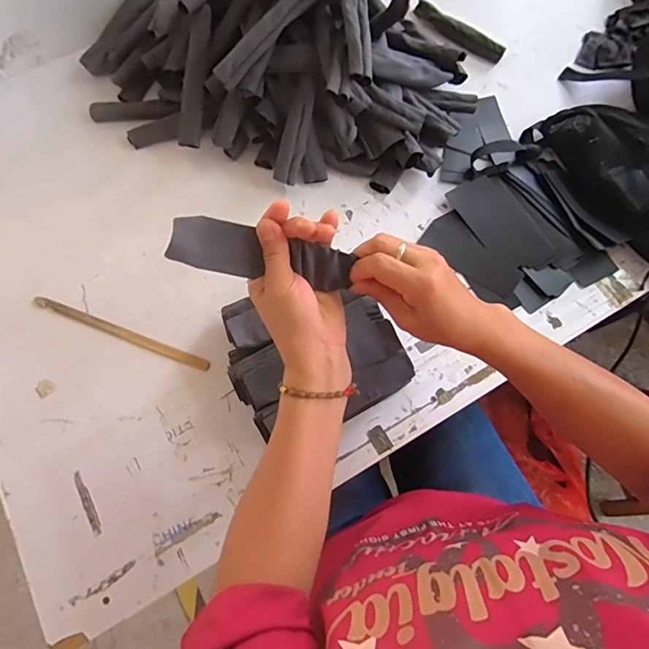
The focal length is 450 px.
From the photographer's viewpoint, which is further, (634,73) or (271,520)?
(634,73)

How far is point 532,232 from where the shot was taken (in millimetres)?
650

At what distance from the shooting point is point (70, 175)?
0.725 m

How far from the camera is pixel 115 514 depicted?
1.790 ft

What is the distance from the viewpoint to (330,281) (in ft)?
1.275

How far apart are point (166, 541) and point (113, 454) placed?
12.7 cm

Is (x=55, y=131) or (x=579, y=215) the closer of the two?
(x=579, y=215)

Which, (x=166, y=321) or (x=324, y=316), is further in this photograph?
(x=166, y=321)

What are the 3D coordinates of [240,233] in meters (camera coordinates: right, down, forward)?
(-0.070, -0.075, 0.372)

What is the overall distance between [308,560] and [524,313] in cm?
43.8

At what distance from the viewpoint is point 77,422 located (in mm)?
585

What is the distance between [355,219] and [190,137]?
11.22 inches

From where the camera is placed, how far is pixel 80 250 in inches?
26.43

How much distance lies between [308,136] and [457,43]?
13.36 inches

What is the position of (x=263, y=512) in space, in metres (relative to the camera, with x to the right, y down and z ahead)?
(-0.048, 0.147, 0.352)

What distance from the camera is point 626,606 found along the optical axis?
0.834 ft

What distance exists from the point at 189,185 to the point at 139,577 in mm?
535

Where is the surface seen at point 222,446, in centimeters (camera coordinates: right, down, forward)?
(-12.9, 15.4, 56.8)

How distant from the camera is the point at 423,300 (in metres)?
0.359

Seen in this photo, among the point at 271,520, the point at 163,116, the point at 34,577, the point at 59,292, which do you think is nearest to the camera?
the point at 271,520

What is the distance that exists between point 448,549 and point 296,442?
0.455ft

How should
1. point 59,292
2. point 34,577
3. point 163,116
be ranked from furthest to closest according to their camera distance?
point 163,116 → point 59,292 → point 34,577

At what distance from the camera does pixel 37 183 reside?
0.721 meters
